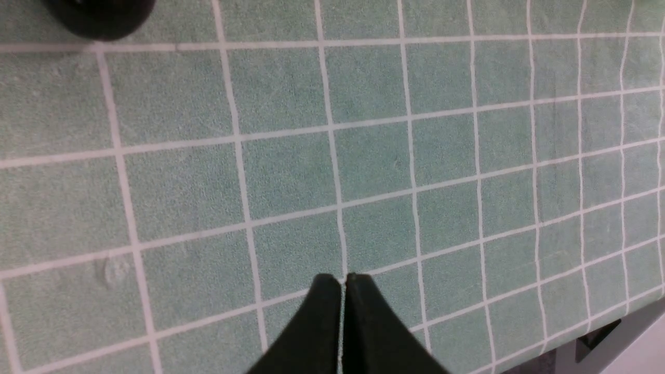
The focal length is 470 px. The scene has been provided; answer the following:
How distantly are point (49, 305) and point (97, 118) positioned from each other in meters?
0.07

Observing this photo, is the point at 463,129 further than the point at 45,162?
Yes

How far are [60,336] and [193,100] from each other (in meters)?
0.10

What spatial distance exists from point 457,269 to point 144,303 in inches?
6.72

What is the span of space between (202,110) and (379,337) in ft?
0.47

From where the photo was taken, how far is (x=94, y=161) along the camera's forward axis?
0.587ft

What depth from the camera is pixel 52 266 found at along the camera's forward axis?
175mm

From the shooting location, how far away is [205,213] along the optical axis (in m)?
0.20

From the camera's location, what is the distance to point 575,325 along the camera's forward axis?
1.095ft

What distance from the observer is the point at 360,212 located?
239 mm

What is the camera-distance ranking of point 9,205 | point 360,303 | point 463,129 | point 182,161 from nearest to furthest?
point 360,303, point 9,205, point 182,161, point 463,129

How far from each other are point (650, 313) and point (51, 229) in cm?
45.8

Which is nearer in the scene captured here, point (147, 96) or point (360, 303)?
point (360, 303)

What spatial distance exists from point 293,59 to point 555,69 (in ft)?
0.59

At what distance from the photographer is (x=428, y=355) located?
79mm

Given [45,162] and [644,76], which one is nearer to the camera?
[45,162]

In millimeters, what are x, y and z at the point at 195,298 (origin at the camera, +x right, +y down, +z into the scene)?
(-60, 46, 203)

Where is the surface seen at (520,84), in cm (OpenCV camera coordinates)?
(11.3, -6.6, 28.6)

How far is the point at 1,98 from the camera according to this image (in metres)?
0.16

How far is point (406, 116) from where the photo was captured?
24.7 centimetres

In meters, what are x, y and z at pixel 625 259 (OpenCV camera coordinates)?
(0.220, 0.051, 0.357)

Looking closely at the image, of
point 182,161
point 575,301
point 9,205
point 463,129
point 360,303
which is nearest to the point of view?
point 360,303

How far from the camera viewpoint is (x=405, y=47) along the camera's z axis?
24.3cm
